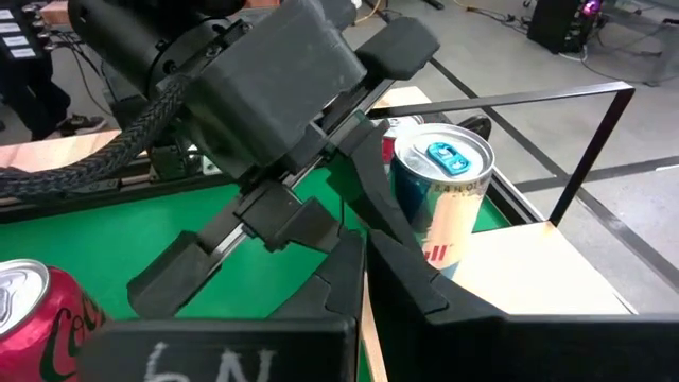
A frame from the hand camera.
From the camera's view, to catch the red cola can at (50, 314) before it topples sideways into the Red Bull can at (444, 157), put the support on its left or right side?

right

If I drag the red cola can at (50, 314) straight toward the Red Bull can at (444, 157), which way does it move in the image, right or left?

right

